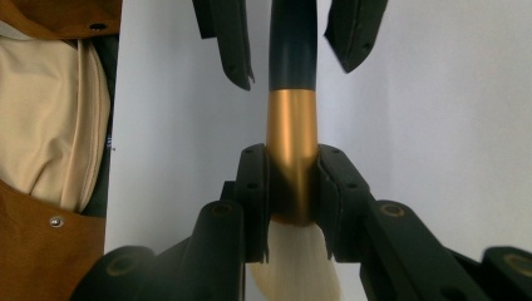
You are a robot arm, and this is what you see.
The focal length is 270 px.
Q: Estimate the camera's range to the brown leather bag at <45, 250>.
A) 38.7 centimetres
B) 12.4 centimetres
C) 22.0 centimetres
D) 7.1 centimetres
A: C
